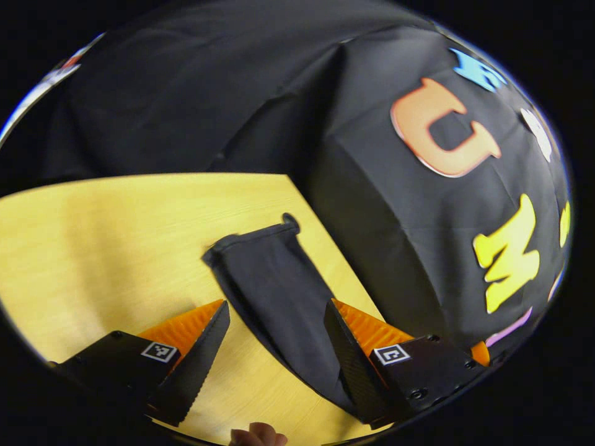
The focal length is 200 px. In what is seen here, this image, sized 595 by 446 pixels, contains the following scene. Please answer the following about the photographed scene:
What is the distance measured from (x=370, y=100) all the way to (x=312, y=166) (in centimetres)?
27.2

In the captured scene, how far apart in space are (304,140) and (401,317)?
0.710 meters

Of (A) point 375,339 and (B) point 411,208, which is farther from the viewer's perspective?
(B) point 411,208

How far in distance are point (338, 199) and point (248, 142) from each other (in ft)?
1.085

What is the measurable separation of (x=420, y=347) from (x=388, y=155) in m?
0.482

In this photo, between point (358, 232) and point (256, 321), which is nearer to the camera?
point (256, 321)

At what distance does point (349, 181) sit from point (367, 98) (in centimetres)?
26.7

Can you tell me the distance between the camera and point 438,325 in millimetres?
474

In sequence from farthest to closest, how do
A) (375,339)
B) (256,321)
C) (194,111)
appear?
(194,111), (256,321), (375,339)

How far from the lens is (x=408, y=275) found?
49.1 cm

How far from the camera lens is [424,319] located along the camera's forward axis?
0.496m

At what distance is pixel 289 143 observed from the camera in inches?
20.94

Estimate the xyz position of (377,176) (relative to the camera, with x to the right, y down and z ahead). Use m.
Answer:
(0.202, -0.132, 0.461)

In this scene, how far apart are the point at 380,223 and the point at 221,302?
0.467 metres

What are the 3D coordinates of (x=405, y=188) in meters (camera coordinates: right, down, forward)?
(0.271, -0.100, 0.437)

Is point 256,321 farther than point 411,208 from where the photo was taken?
No

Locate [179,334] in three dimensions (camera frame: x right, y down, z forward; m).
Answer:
(-0.060, 0.066, 0.074)

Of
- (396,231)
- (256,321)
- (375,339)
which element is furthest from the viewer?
(396,231)

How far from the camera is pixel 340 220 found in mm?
546

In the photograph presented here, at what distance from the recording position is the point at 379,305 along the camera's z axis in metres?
0.563

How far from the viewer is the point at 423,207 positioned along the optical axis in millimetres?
428

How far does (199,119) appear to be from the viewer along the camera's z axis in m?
0.394

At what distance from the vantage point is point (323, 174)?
20.74 inches
